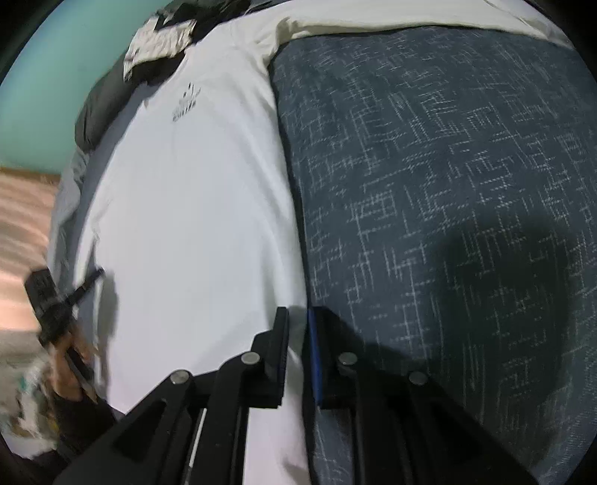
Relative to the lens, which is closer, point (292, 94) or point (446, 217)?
point (446, 217)

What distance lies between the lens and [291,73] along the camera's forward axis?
154mm

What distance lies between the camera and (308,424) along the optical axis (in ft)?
0.34

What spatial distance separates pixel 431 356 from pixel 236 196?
0.502 feet

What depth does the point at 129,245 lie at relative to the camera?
0.25 metres

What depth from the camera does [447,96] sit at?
0.09 m

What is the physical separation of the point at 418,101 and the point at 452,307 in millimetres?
117

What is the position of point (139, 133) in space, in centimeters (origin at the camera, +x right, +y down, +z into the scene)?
(-31.9, -25.1, 33.0)

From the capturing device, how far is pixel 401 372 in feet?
0.29

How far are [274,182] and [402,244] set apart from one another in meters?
0.09

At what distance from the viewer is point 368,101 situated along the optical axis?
0.12 meters

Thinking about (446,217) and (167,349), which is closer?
(446,217)

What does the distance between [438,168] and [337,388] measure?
0.11 metres

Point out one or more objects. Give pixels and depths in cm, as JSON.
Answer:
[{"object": "blue patterned bedspread", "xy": [448, 168], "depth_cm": 9.0}]

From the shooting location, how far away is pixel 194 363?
15.7 centimetres

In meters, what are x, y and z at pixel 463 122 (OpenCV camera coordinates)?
(0.090, -0.073, 0.084)

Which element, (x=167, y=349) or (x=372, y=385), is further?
(x=167, y=349)

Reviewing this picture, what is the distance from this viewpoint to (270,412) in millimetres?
110
